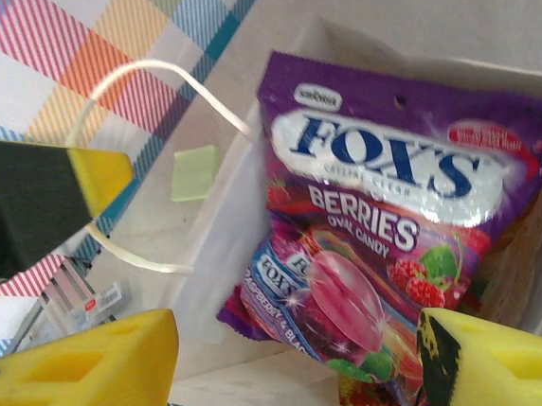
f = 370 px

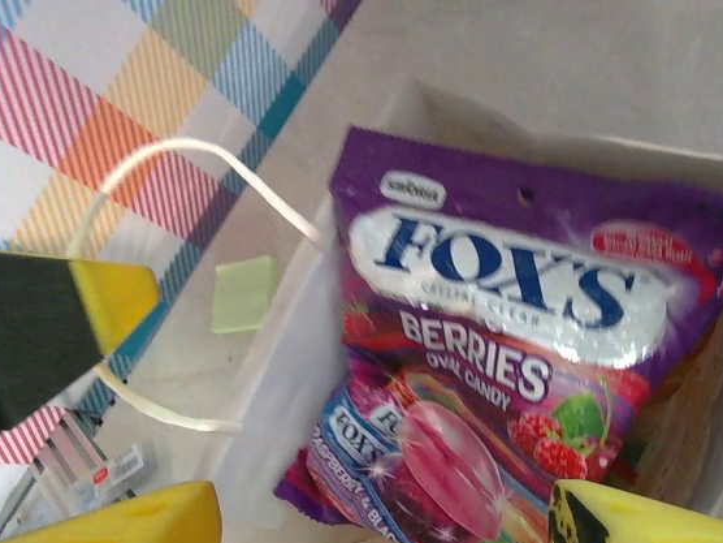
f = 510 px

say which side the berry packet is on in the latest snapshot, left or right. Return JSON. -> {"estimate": "right"}
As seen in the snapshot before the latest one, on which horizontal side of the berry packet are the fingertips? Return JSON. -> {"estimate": "left"}
